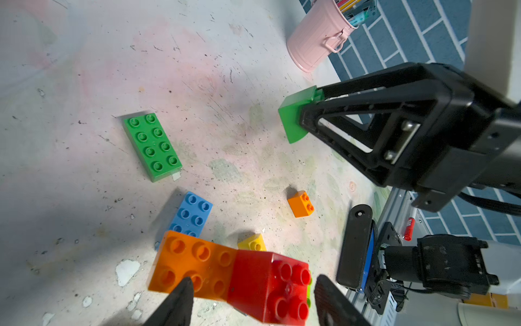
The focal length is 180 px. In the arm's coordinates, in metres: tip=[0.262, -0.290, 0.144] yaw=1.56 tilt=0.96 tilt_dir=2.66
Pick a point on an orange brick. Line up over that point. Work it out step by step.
Orange brick: at (192, 257)
Where the gripper would land: (230, 272)
Offset right in the picture: about -0.024 m
Offset up in the picture: about 0.009 m
Picture right, in the arm's axes = (cos(yaw), sin(yaw)) = (cos(1.56), sin(1.56)) = (0.011, 1.000)
Picture up, in the arm's axes = (-sin(yaw), cos(yaw)) = (-1.000, 0.011)
Move = offset right * picture right + offset up * picture up = -0.024 * (0.011, 1.000) + 0.009 * (-1.000, 0.011) = (-0.009, -0.024) m
Goal = tip + move = (0.262, -0.290) + (-0.009, -0.024) = (0.253, -0.314) m
Length of the move = sqrt((-0.009)^2 + (-0.024)^2) = 0.026 m
Lined up already (within 0.02 m)? 0.026 >= 0.02, so no
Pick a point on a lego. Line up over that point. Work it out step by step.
Lego: at (143, 129)
Where the gripper would land: (230, 272)
Offset right in the picture: about -0.066 m
Offset up in the picture: about 0.121 m
Picture right, in the arm's axes = (cos(yaw), sin(yaw)) = (cos(1.56), sin(1.56)) = (0.011, 1.000)
Picture up, in the arm's axes = (-sin(yaw), cos(yaw)) = (-1.000, 0.011)
Move = offset right * picture right + offset up * picture up = -0.066 * (0.011, 1.000) + 0.121 * (-1.000, 0.011) = (-0.122, -0.065) m
Goal = tip + move = (0.262, -0.290) + (-0.122, -0.065) = (0.140, -0.355) m
Length of the move = sqrt((-0.122)^2 + (-0.065)^2) = 0.138 m
Lined up already (within 0.02 m)? 0.138 >= 0.02, so no
